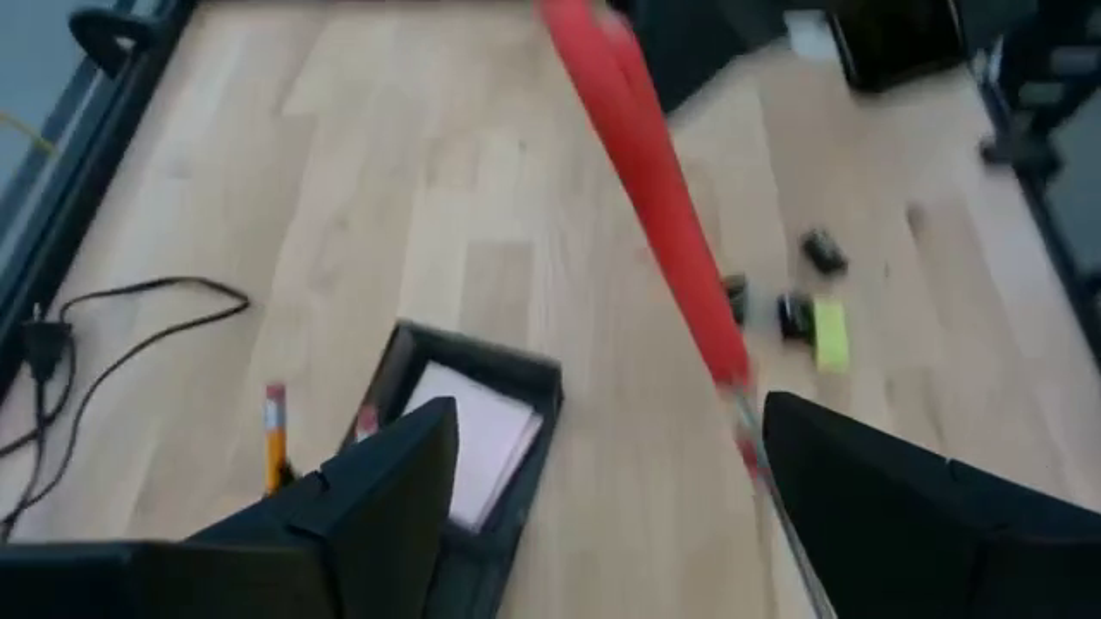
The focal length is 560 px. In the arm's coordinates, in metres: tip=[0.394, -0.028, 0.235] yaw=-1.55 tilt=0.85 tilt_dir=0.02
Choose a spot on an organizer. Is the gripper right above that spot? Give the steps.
Organizer: pixel (535, 380)
Where the gripper would land: (574, 546)
Error right in the picture ~ -0.023 m
Error up in the picture ~ 0.092 m
Picture right, in the arm's axes = (cos(yaw), sin(yaw)) = (cos(-1.55), sin(-1.55)) = (0.021, -1.000)
Picture up, in the arm's axes = (-sin(yaw), cos(yaw)) = (1.000, 0.021)
Move = error right * picture right + error up * picture up = -0.023 * (0.021, -1.000) + 0.092 * (1.000, 0.021) = (0.092, 0.025) m
New position = tip + move = (0.394, -0.028) + (0.092, 0.025) = (0.486, -0.003) m
Distance to move = sqrt(0.092**2 + 0.025**2) = 0.095 m
Lined up (within 0.02 m)? 0.095 >= 0.02, so no
